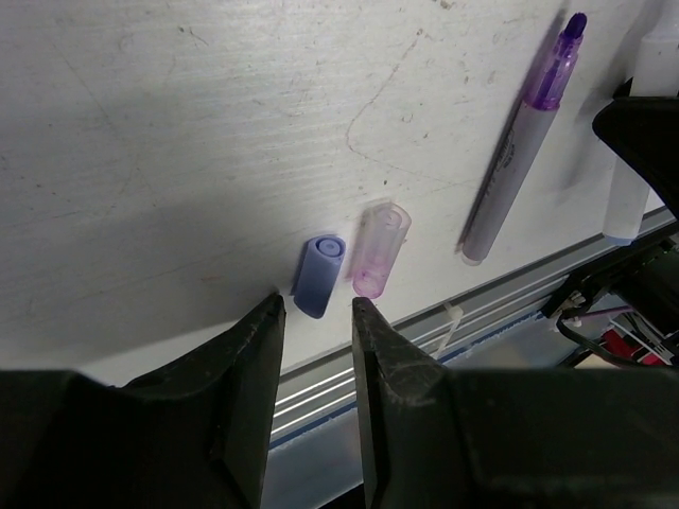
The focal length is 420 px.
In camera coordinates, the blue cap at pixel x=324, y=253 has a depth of 0.13 m.
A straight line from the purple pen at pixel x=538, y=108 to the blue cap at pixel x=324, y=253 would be 0.08 m long.
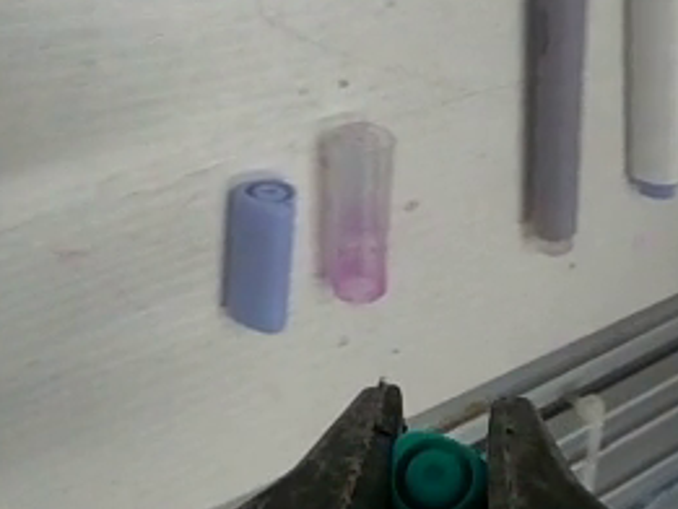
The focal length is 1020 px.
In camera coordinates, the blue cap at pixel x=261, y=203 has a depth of 0.20 m.
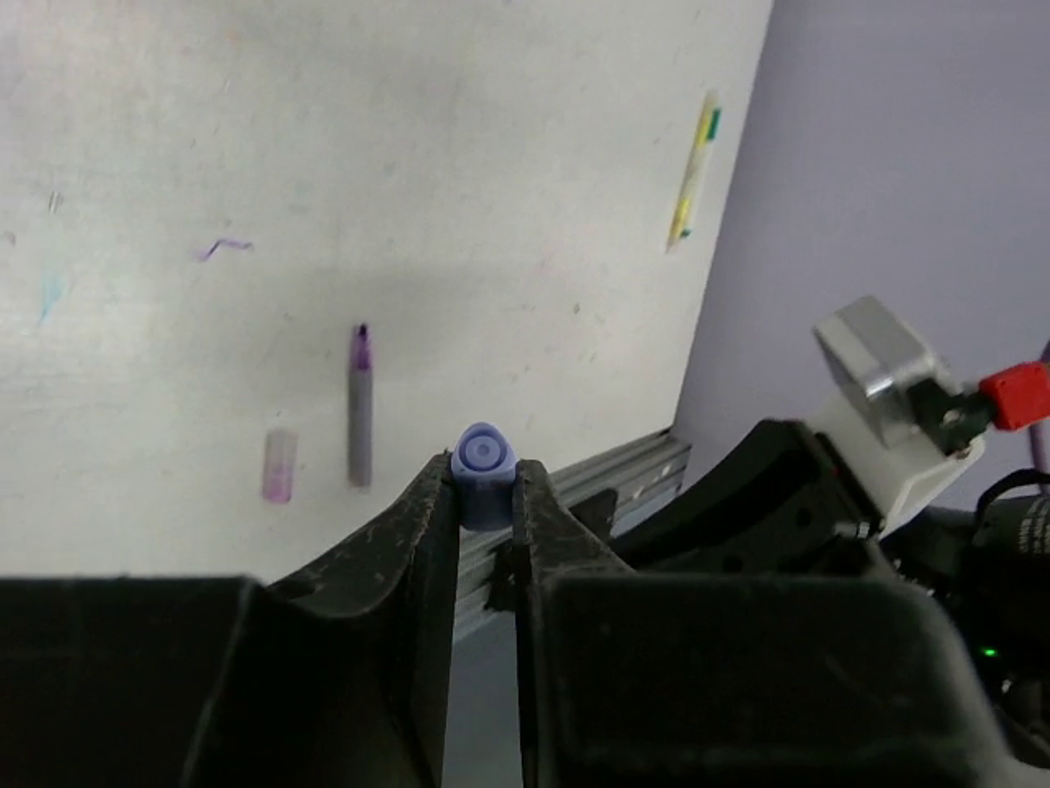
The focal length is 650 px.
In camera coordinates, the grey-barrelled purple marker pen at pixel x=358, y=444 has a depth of 0.38 m.
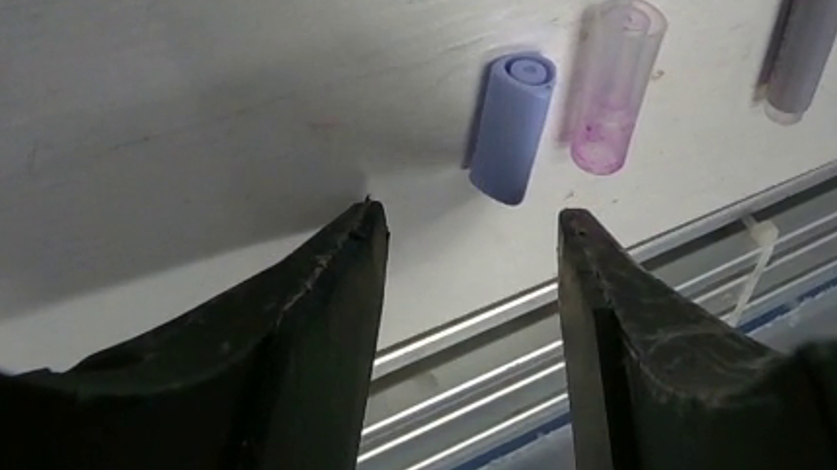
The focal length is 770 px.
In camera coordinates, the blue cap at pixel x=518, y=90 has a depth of 0.14 m.
